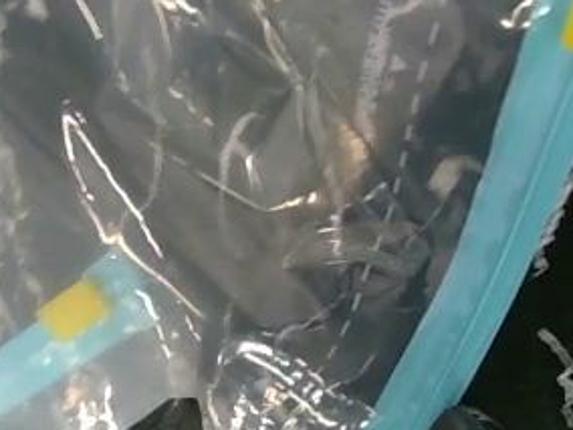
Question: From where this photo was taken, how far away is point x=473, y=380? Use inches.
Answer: Approximately 5.7 in.

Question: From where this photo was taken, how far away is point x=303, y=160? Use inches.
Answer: Approximately 5.8 in.

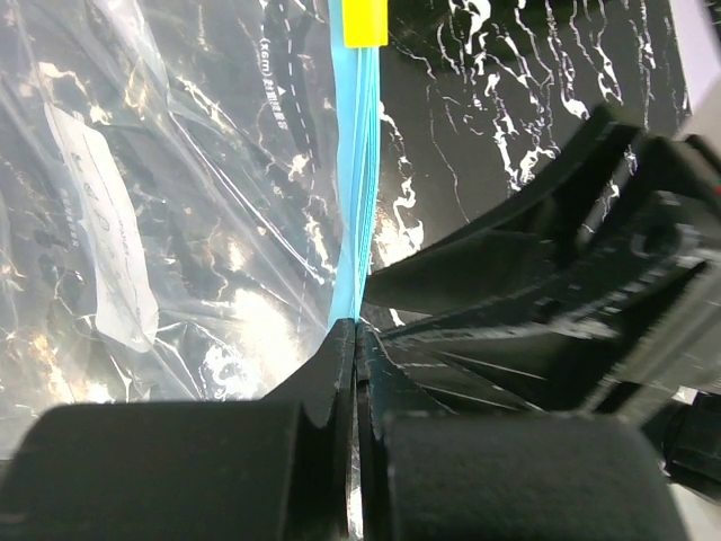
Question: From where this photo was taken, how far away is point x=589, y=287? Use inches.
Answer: Approximately 4.8 in.

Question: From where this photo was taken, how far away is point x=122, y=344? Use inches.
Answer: Approximately 10.7 in.

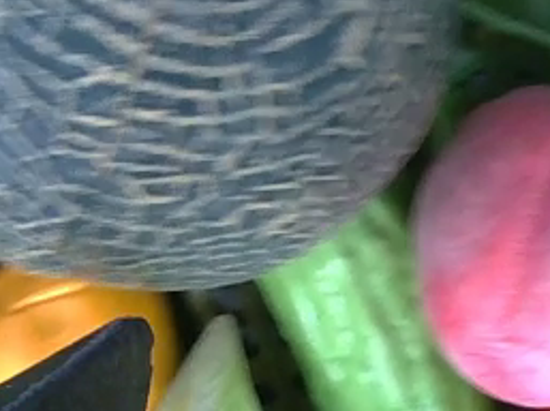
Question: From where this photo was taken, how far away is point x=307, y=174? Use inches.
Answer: Approximately 5.4 in.

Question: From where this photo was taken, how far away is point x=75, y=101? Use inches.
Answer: Approximately 4.9 in.

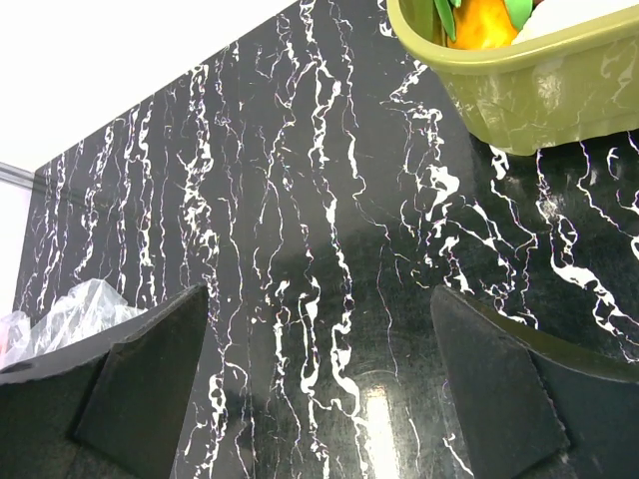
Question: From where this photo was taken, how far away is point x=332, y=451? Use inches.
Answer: Approximately 14.6 in.

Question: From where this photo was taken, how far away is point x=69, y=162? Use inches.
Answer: Approximately 31.3 in.

